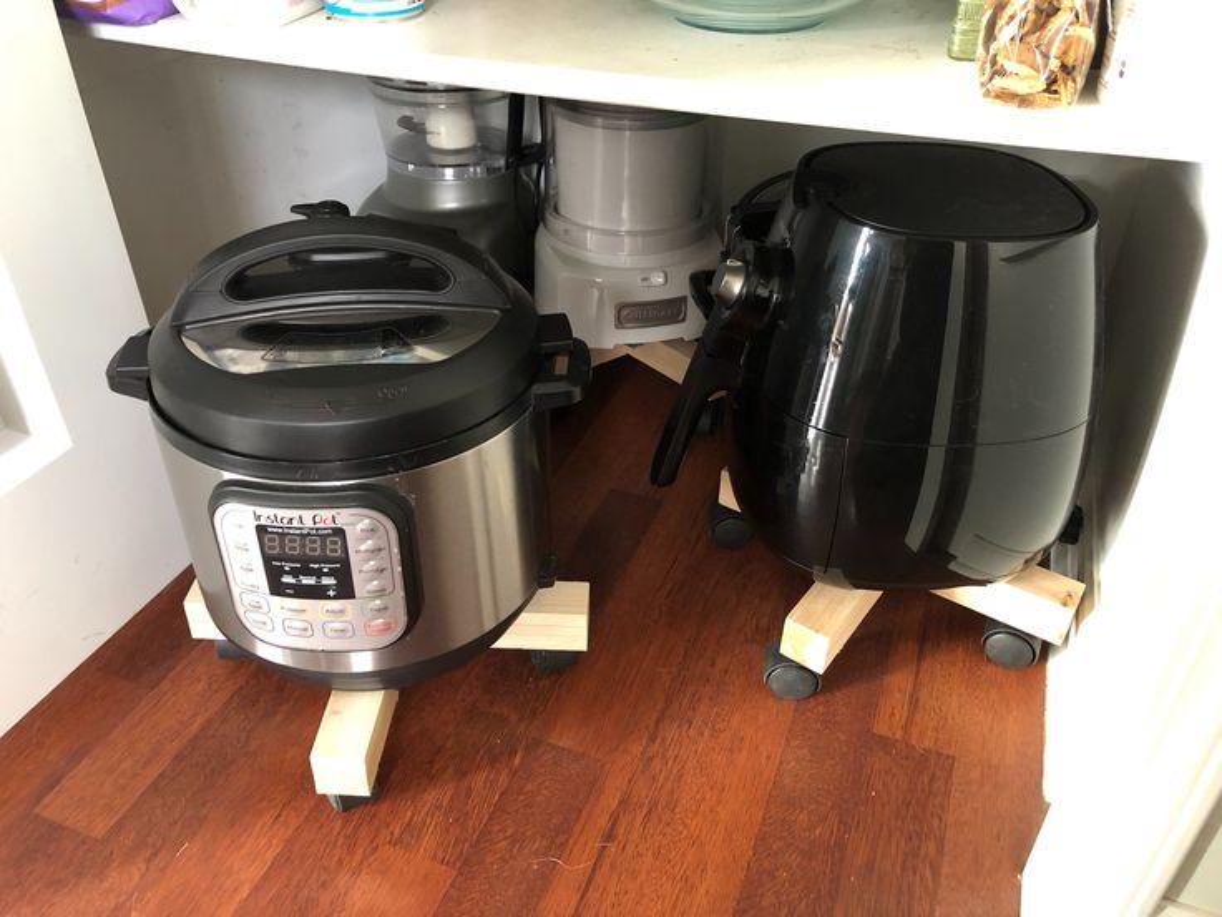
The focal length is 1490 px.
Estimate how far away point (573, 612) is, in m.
1.162
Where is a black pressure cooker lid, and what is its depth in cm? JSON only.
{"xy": [341, 343], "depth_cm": 100.3}
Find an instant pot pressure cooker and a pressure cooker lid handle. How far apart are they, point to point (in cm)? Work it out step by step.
Instant pot pressure cooker: at (356, 444), depth ~ 96.6 cm
Pressure cooker lid handle: at (336, 268), depth ~ 105.8 cm
Gap in the image plane ~ 13.0 cm
Depth gap = 105.8 - 96.6 = 9.2 cm
Straight-line distance = sqrt(gap in the image plane**2 + depth gap**2) = sqrt(13.0**2 + 9.2**2) = 15.9 cm
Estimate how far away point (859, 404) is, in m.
1.051
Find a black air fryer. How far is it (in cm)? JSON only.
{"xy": [902, 362], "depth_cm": 102.8}
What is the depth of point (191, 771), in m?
1.119
